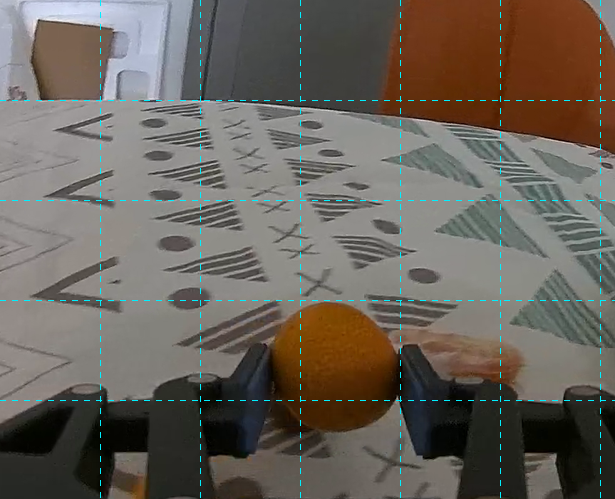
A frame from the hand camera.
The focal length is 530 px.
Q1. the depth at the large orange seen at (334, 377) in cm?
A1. Looks like 13 centimetres.

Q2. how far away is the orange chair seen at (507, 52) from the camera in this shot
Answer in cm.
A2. Somewhere near 74 centimetres.

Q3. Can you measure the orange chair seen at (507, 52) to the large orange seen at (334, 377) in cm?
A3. Just about 76 centimetres.

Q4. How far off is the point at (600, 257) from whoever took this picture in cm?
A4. Maybe 35 centimetres.

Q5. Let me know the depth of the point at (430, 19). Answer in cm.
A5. 64 centimetres or so.

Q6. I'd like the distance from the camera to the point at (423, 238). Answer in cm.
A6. It's roughly 32 centimetres from the lens.

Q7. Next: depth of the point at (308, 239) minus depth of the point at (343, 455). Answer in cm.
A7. 10 centimetres, approximately.

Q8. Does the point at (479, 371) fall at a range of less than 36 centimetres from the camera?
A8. yep

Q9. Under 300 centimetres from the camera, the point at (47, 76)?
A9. yep

